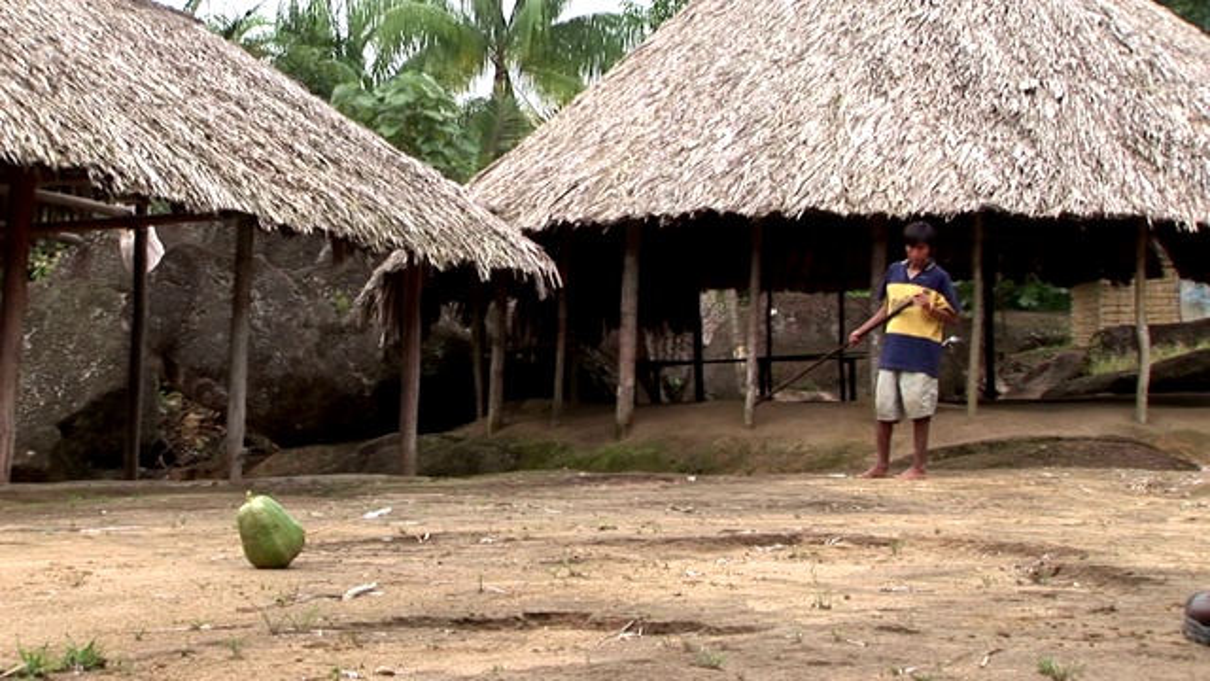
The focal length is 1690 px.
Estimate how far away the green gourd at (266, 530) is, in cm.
480.9
